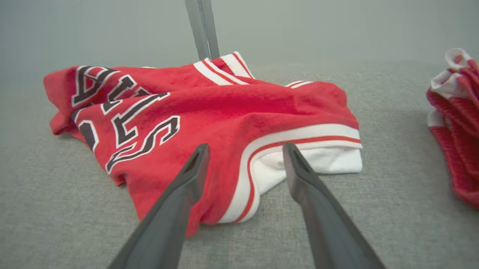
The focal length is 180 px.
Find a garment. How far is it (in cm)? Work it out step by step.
Position in the image: (142, 112)
Edge pixels: (94, 154), (358, 131)
Size in pixels = √((358 − 94)² + (154 − 131)²) = 265 px
Real size ≈ 22.7 cm
Distance from the camera = focal length × real size / size in pixels = 180 × 22.7 / 265 = 15.4 cm
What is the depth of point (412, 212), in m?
0.121
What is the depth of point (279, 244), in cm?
11.5
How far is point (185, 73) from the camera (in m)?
0.191
